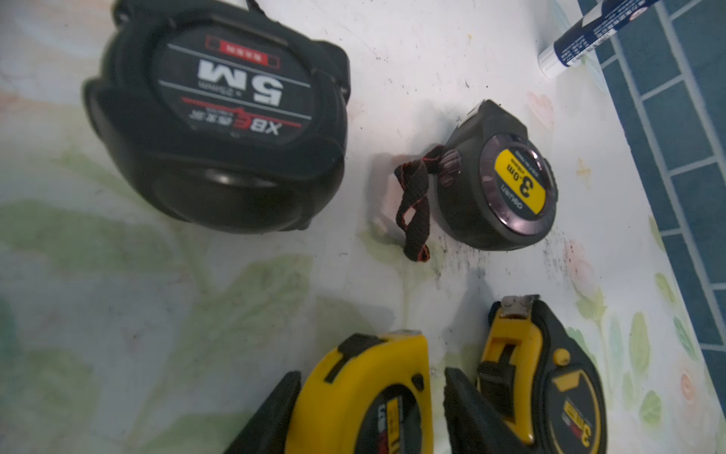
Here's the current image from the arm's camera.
- measured depth of pixel (643, 274) (cm): 23.9
- pixel (424, 260) depth (cm): 12.6
- pixel (221, 440) z distance from camera (cm): 8.5
